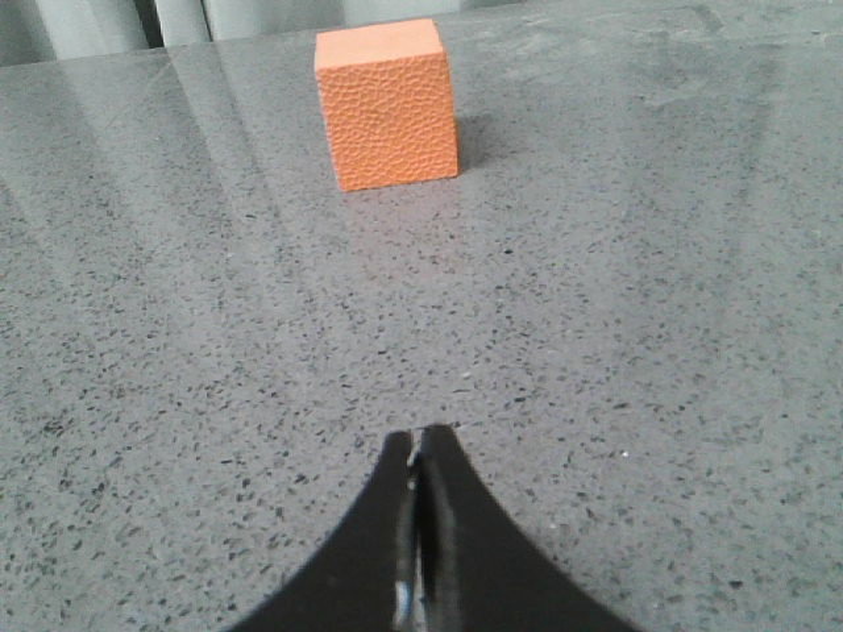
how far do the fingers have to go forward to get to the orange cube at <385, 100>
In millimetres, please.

About 208 mm, forward only.

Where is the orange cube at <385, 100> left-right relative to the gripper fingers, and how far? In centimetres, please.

1.9 cm left.

